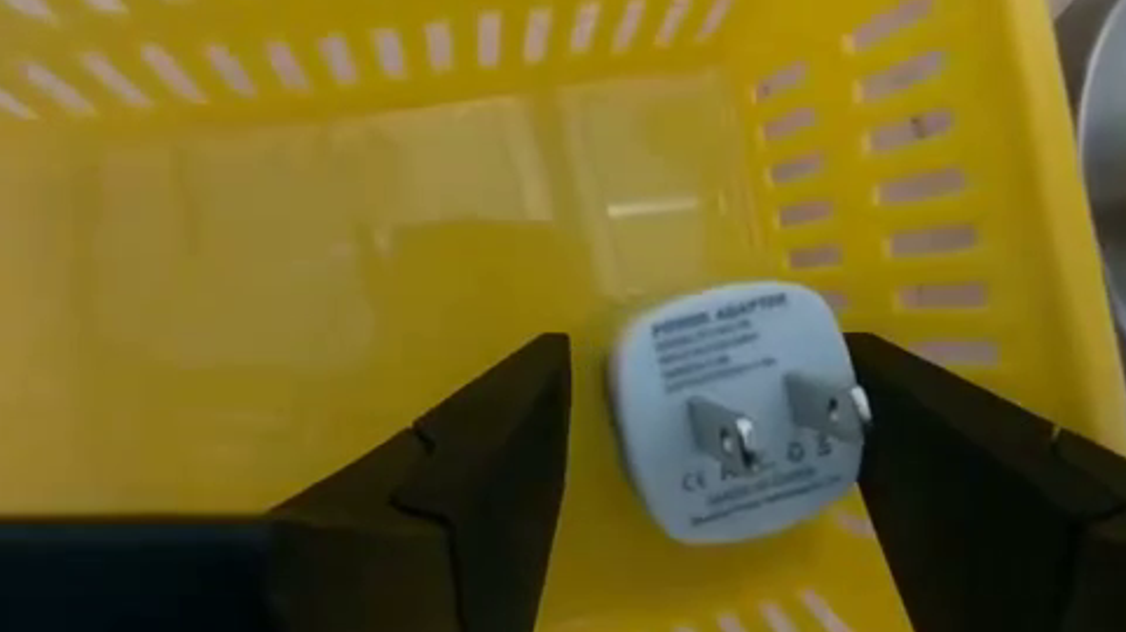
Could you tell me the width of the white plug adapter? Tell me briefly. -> 27 mm wide.
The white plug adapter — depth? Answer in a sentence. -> Its depth is about 80 mm.
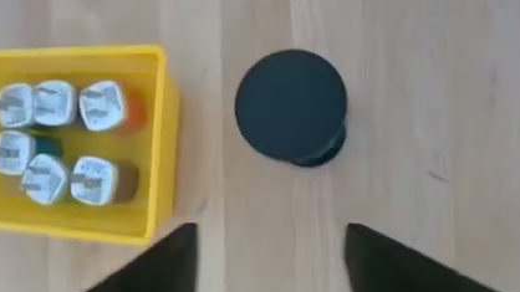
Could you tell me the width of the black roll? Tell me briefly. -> 43 mm wide.
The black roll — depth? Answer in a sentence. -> Its depth is about 153 mm.
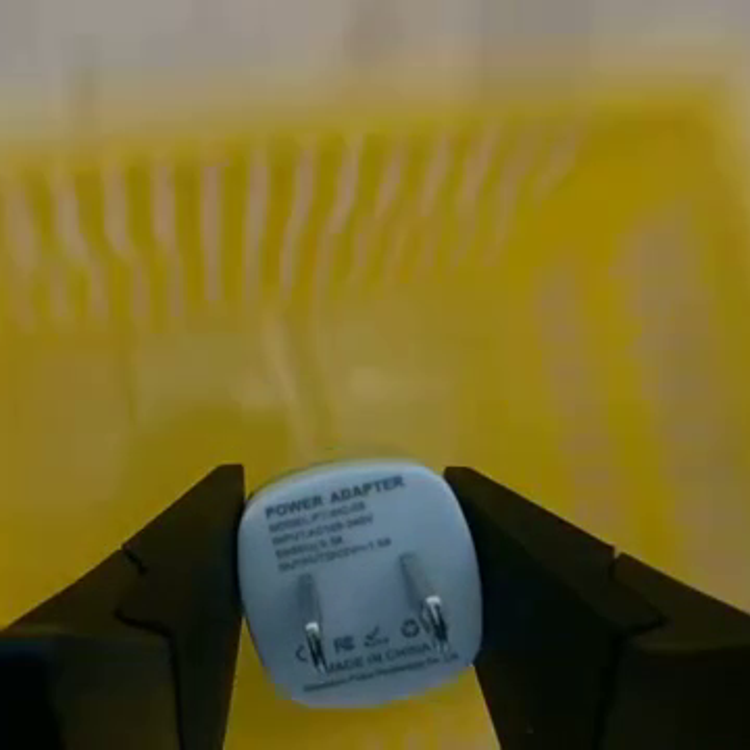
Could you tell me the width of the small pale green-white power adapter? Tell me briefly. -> 28 mm wide.
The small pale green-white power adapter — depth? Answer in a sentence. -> Its depth is about 78 mm.
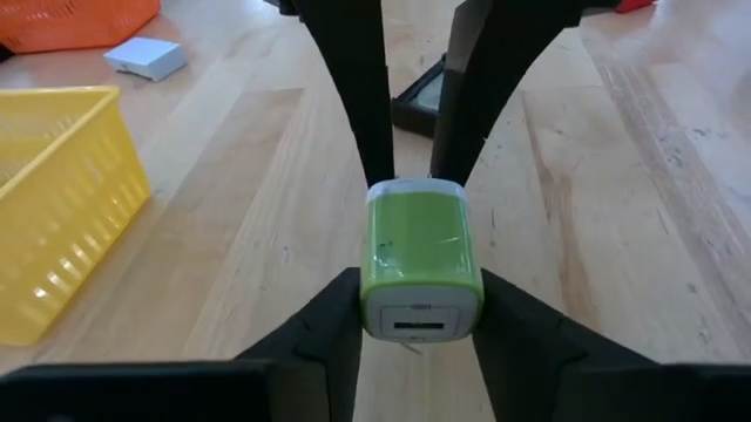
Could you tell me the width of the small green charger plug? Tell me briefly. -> 25 mm wide.
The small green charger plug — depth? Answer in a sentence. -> Its depth is about 86 mm.
